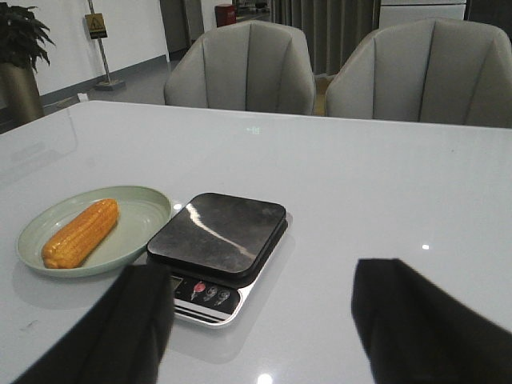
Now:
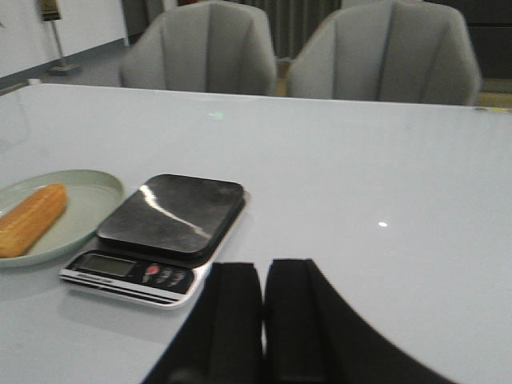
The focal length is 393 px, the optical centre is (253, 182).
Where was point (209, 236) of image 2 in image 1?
[253, 256]
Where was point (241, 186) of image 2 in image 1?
[283, 208]
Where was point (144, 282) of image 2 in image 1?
[192, 299]
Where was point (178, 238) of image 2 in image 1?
[223, 258]
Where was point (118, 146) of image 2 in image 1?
[164, 163]
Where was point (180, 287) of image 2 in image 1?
[225, 307]
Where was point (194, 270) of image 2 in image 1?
[240, 291]
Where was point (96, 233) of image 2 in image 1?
[146, 248]
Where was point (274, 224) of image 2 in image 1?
[315, 245]
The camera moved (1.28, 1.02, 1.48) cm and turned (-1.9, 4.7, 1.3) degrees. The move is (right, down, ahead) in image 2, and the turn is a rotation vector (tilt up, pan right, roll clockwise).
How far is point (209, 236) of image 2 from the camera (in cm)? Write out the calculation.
In image 1: (253, 256)
Lens distortion: small
Corrected for the turn = (253, 256) rotated by (1.9, -4.7, -1.3) degrees = (222, 243)
Disparity in x = 222 - 209 = 13 px
Pixels from centre = 222 - 253 = -31 px
Depth = (focal length * move right - pixels from centre * move ahead) / disparity = (393 * 1.28 - (-31) * 1.48) / 13 = (503.04 - (-45.88)) / 13 = 548.92 / 13 = 42.2 cm
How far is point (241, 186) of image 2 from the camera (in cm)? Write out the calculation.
In image 1: (283, 208)
Lens distortion: small
Corrected for the turn = (283, 208) rotated by (1.9, -4.7, -1.3) degrees = (251, 195)
Disparity in x = 251 - 241 = 10 px
Pixels from centre = 251 - 253 = -2 px
Depth = (focal length * move right - pixels from centre * move ahead) / disparity = (393 * 1.28 - (-2) * 1.48) / 10 = (503.04 - (-2.96)) / 10 = 506 / 10 = 50.6 cm
